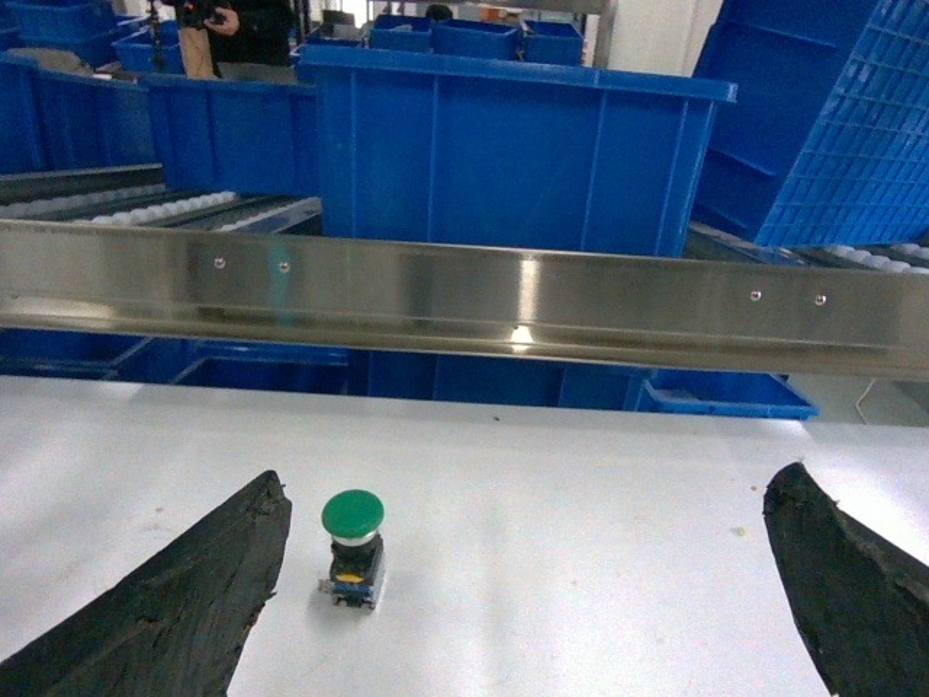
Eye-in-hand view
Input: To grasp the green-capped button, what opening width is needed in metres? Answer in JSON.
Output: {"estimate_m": 0.037}
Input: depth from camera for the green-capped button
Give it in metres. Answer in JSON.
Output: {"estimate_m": 0.356}
